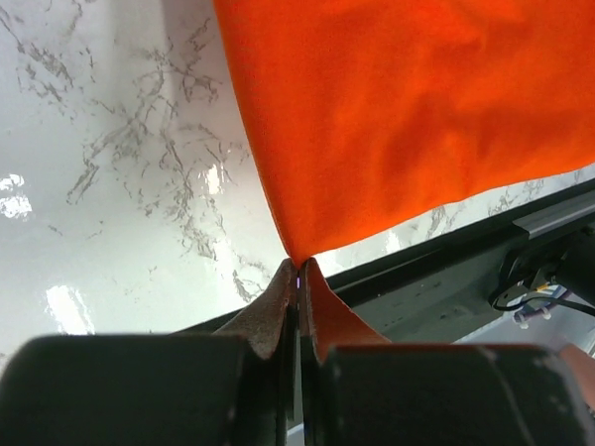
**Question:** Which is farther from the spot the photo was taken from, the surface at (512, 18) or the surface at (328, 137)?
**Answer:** the surface at (512, 18)

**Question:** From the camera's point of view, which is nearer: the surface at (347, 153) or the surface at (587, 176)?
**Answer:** the surface at (347, 153)

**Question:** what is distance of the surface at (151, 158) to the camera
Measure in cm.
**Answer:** 15.7 centimetres

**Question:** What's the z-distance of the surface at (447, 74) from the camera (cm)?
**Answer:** 16.9 centimetres

